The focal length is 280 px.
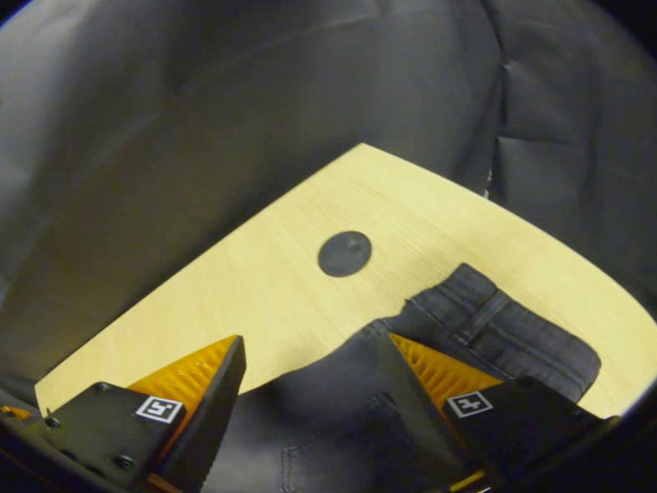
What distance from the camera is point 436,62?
1.049ft

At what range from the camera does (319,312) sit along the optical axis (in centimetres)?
23.5

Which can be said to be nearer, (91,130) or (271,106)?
(91,130)

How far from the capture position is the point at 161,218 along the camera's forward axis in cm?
28.5

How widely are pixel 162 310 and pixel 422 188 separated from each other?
37.8 centimetres

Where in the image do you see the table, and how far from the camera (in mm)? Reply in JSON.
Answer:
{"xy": [273, 284], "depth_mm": 275}

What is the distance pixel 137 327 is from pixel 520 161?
903mm

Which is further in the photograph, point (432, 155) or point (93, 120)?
point (432, 155)

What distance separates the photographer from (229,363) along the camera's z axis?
11.2 cm

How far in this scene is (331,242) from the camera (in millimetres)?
282

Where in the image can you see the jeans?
(324, 418)

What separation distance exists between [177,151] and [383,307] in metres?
0.27

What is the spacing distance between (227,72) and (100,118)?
0.475 ft

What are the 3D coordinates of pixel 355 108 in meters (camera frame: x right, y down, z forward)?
(0.042, -0.223, 0.339)

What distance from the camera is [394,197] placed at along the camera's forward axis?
29.0 centimetres

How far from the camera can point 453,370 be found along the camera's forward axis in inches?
3.90

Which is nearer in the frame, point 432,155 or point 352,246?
point 352,246

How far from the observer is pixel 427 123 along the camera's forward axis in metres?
0.39

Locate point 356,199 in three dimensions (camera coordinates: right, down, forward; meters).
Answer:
(0.033, -0.062, 0.312)
